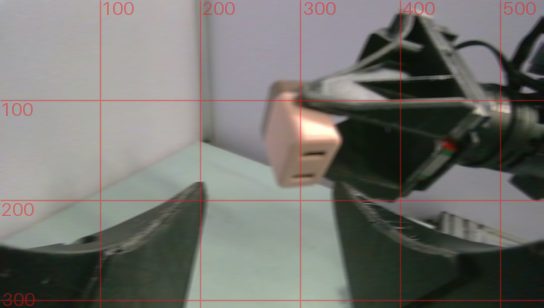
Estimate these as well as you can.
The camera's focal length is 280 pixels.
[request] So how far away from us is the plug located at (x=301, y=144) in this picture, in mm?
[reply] About 125 millimetres
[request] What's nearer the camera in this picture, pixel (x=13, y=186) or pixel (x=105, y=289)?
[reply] Pixel (x=105, y=289)
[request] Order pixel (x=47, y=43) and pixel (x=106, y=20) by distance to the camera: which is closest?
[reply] Pixel (x=47, y=43)
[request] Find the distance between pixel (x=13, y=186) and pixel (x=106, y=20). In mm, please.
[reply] About 371 millimetres
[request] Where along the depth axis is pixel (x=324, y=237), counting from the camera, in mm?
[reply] About 568 millimetres
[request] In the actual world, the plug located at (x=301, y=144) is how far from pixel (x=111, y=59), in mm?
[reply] About 634 millimetres
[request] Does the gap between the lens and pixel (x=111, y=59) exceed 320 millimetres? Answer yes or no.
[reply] Yes
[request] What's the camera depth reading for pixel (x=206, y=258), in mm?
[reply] About 504 millimetres
